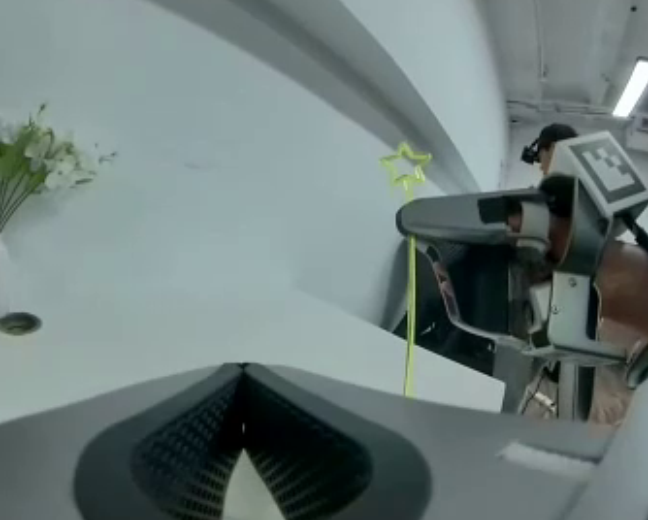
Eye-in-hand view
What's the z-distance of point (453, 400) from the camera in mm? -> roughly 491 millimeters
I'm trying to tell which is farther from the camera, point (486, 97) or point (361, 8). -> point (486, 97)
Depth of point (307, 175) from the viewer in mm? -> roughly 824 millimeters
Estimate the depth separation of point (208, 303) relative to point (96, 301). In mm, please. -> roughly 171 millimeters
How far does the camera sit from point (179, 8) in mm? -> roughly 388 millimeters
